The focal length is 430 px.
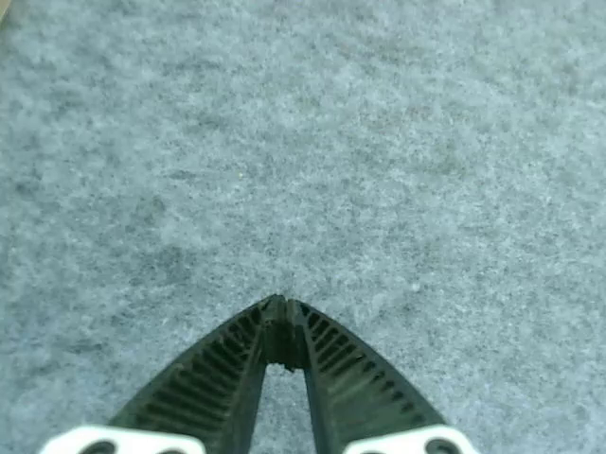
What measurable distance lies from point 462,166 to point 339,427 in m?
0.114

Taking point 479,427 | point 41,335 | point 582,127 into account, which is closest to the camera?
point 41,335

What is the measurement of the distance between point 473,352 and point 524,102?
101 mm

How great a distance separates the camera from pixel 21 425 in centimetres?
11.9

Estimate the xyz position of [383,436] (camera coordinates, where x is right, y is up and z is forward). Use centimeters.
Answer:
(1.2, -3.6, 7.4)

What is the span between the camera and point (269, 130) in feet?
0.487

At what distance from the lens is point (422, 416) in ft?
0.260

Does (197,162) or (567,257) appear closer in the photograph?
(197,162)

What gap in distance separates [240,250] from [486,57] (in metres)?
0.125

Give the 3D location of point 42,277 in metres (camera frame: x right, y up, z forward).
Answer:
(-0.080, -0.015, 0.127)

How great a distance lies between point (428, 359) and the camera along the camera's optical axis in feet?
0.476

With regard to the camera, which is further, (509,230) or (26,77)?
(509,230)

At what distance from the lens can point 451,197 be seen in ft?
0.517

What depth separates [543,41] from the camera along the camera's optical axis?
180 mm

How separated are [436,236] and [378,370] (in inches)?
2.91

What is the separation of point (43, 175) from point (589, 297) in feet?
0.636

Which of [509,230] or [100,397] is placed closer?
[100,397]

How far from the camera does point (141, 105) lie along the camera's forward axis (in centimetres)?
14.1

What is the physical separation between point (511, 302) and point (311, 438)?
8.5cm

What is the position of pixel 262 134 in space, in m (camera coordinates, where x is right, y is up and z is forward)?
(-0.018, 0.032, 0.148)

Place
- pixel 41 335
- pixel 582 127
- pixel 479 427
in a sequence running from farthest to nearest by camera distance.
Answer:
pixel 582 127 → pixel 479 427 → pixel 41 335

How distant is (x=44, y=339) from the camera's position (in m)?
0.124

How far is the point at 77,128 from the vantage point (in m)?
0.136
